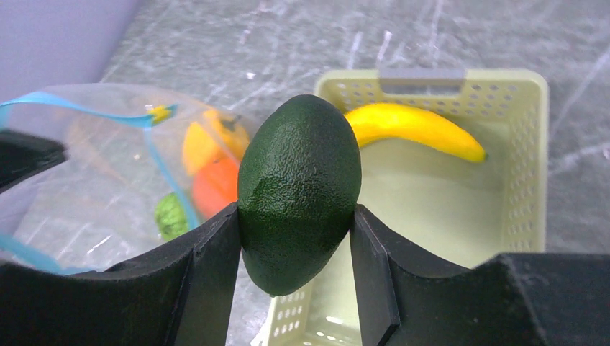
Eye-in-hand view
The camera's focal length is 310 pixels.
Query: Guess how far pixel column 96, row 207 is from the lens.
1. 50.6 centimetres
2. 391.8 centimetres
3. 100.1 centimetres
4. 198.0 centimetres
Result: 1.
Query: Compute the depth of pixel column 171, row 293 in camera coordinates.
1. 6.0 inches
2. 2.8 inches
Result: 2.
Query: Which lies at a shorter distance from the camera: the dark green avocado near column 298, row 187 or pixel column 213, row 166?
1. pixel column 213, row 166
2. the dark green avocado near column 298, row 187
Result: 2.
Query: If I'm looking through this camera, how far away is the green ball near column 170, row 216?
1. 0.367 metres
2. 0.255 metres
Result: 1.
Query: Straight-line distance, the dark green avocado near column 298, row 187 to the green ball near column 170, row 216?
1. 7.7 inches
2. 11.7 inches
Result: 2.
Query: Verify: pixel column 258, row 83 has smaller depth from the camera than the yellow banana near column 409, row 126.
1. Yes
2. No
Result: 2.
